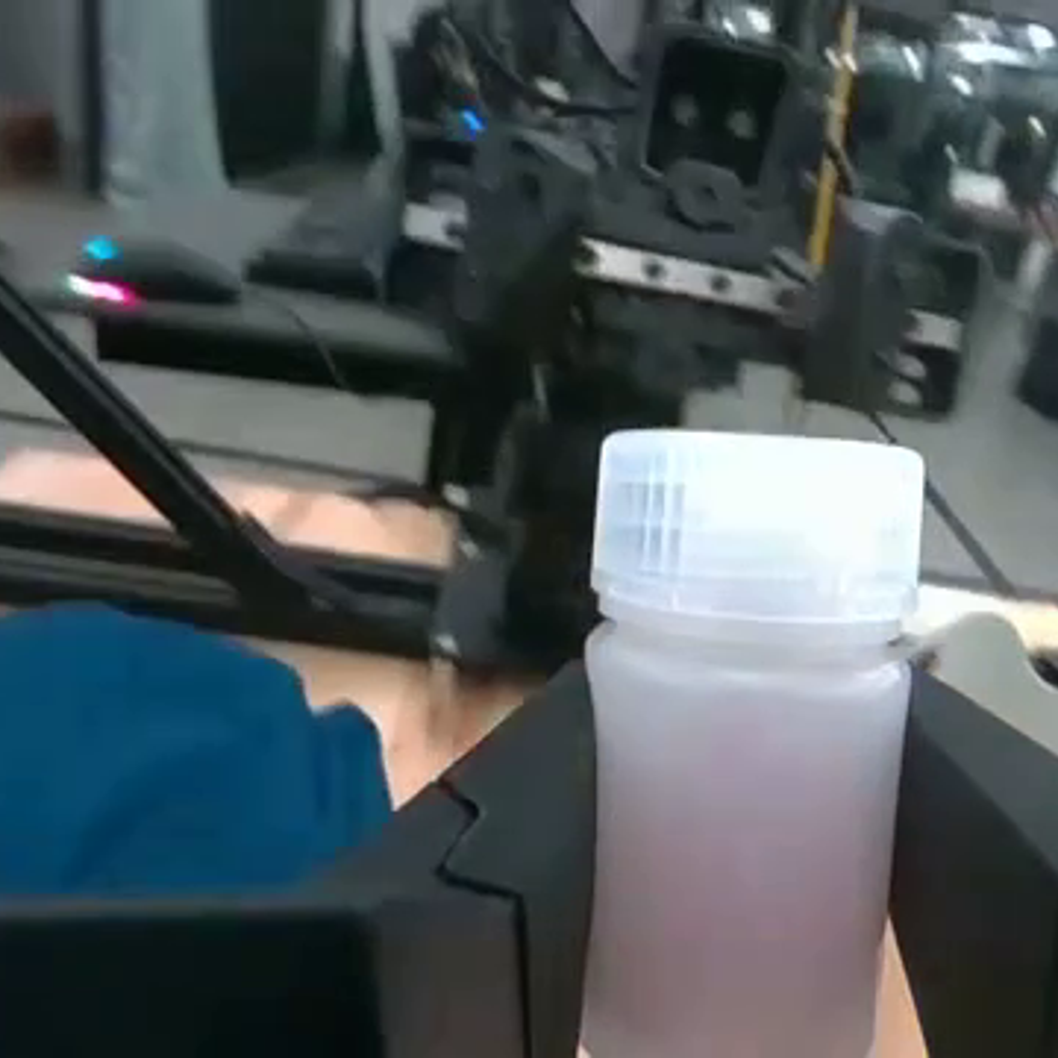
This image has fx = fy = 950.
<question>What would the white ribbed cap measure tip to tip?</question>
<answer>3 cm, roughly.</answer>
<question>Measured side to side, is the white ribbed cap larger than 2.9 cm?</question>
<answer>No.</answer>
